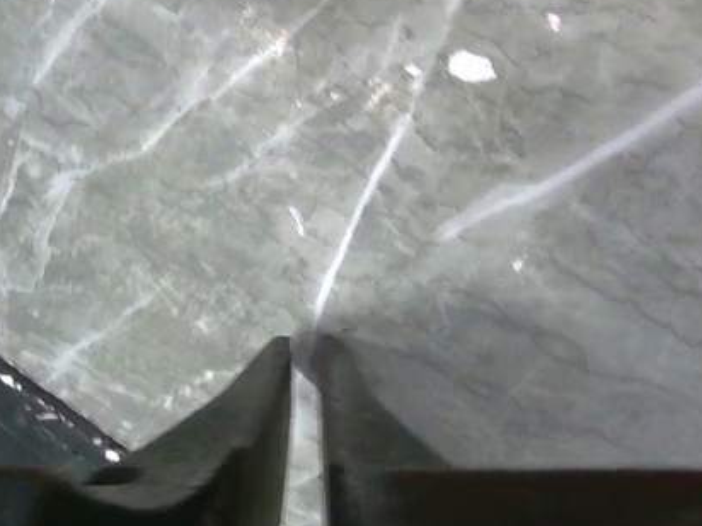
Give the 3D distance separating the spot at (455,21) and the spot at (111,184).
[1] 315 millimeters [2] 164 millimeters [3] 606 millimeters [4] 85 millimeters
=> [4] 85 millimeters
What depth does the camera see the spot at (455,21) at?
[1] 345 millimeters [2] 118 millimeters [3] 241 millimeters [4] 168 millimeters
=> [2] 118 millimeters
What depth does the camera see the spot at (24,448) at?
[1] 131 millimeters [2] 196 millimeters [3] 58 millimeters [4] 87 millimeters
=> [2] 196 millimeters
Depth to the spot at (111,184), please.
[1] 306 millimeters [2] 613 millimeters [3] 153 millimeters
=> [3] 153 millimeters
